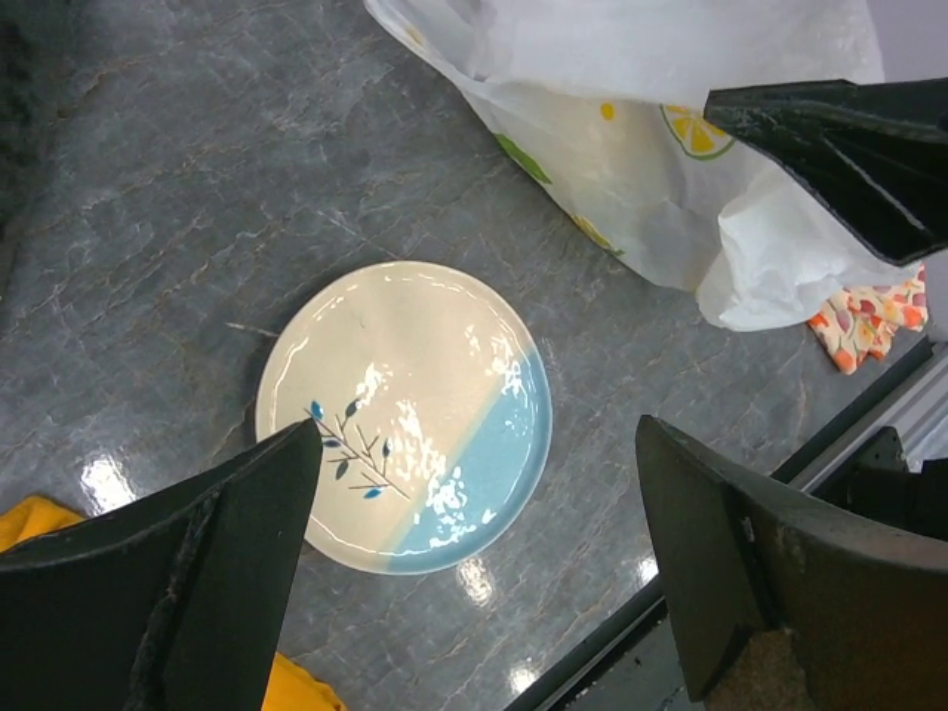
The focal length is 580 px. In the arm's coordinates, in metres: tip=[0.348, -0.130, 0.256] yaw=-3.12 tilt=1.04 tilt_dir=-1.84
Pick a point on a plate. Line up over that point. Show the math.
Plate: pixel (412, 366)
Spot straight below the gripper: (313, 419)
Offset right in the image ≈ 0.064 m
Offset up in the image ≈ 0.035 m
Image right, in the arm's axes = (cos(yaw), sin(yaw)) = (cos(-3.12), sin(-3.12)) = (-1.000, -0.022)
Image up, in the arm's axes = (-sin(yaw), cos(yaw)) = (0.022, -1.000)
Move = offset right × image right + offset up × image up = 0.064 × (-1.000, -0.022) + 0.035 × (0.022, -1.000) = (-0.063, -0.036) m
Target = tip + move = (0.348, -0.130) + (-0.063, -0.036) = (0.285, -0.166) m
Length of the move = √((-0.063)² + (-0.036)²) = 0.073 m
Lined up already (within 0.02 m)? 0.073 ≥ 0.02, so no
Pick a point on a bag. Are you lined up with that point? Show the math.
Bag: pixel (745, 248)
Spot straight below the gripper: (313, 419)
Offset right in the image ≈ 0.214 m
Offset up in the image ≈ 0.097 m
Image right, in the arm's axes = (cos(yaw), sin(yaw)) = (cos(-3.12), sin(-3.12)) = (-1.000, -0.022)
Image up, in the arm's axes = (-sin(yaw), cos(yaw)) = (0.022, -1.000)
Move = offset right × image right + offset up × image up = 0.214 × (-1.000, -0.022) + 0.097 × (0.022, -1.000) = (-0.212, -0.102) m
Target = tip + move = (0.348, -0.130) + (-0.212, -0.102) = (0.136, -0.232) m
Length of the move = √((-0.212)² + (-0.102)²) = 0.235 m
Lined up (within 0.02 m)? 0.235 ≥ 0.02, so no
